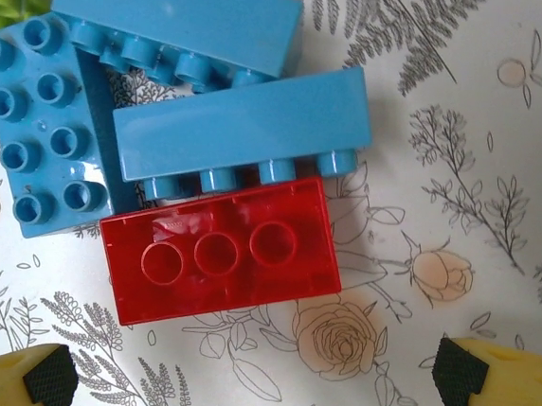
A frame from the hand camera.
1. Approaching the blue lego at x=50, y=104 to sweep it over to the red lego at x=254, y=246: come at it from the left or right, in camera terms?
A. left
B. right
A. left
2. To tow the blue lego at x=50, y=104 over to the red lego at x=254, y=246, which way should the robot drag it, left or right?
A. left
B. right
B. right
